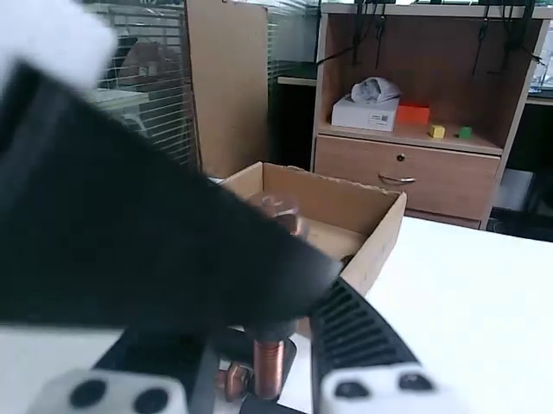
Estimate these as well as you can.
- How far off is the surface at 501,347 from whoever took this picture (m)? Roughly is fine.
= 0.26
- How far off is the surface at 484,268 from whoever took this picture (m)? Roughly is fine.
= 0.34
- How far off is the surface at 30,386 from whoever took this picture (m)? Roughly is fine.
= 0.22
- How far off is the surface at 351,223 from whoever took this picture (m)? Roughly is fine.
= 0.39
